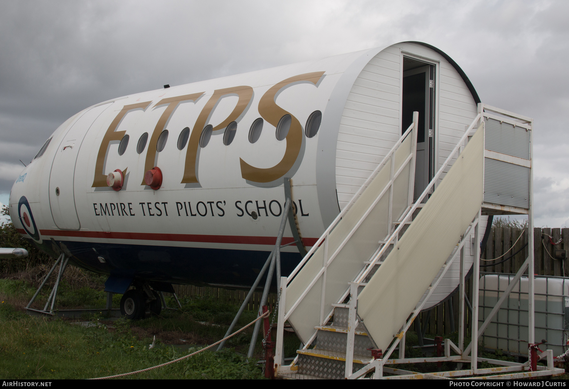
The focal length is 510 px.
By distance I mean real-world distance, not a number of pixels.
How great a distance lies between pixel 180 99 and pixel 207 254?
3.25 meters

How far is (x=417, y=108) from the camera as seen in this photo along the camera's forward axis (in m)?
9.81

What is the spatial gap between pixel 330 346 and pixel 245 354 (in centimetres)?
258

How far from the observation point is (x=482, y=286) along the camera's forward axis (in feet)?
31.2

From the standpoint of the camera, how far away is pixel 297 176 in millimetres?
7402

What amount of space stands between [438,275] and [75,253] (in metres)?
8.43

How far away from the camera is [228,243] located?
8578 millimetres

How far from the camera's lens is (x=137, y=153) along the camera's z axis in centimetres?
1011

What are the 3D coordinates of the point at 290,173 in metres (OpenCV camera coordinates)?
(0.08, -0.31, 7.49)

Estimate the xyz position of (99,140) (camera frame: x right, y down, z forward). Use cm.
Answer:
(-407, -118, 1123)

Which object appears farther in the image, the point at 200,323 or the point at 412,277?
the point at 200,323

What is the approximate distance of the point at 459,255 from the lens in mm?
8984

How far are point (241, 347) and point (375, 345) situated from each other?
4300 millimetres

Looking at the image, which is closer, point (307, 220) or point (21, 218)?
point (307, 220)

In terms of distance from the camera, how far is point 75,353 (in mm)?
7973

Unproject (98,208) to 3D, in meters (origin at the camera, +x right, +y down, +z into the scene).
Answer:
(-3.97, 0.29, 10.89)

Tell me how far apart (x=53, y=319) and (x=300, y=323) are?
25.1 ft

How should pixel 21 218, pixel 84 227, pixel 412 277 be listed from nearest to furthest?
pixel 412 277, pixel 84 227, pixel 21 218

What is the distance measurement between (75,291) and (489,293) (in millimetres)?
13779

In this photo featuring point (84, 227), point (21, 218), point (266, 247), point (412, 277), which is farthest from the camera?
point (21, 218)

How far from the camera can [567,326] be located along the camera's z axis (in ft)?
27.0

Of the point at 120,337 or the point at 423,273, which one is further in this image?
the point at 120,337

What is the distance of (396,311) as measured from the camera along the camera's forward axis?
6.16m
